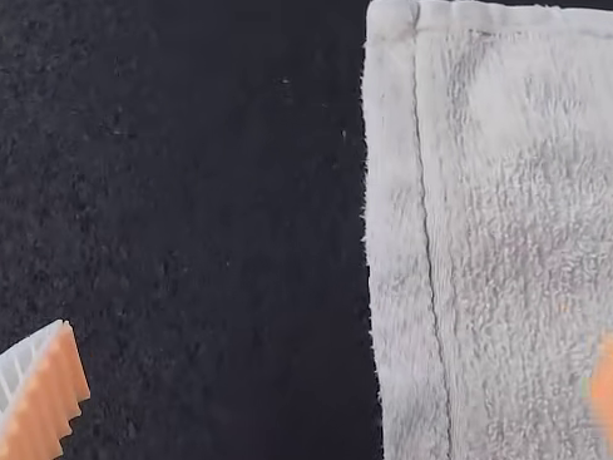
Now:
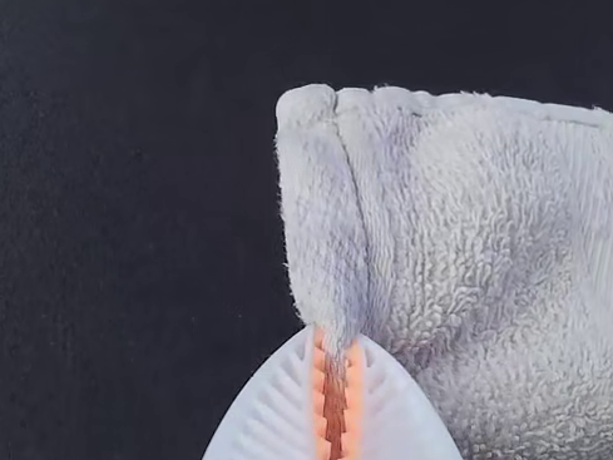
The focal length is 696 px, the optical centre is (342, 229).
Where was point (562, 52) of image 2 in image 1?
out of view
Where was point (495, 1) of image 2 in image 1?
out of view
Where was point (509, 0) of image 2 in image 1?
out of view
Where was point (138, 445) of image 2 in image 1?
out of view
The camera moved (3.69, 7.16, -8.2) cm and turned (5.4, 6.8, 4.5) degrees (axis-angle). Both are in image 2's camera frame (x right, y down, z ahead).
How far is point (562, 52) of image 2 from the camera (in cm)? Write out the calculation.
Same point in image 1: out of view, so can't triangulate
Estimated depth ≈ 25.8 cm
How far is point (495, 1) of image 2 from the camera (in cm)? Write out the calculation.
Same point in image 1: out of view, so can't triangulate
Estimated depth ≈ 26.8 cm
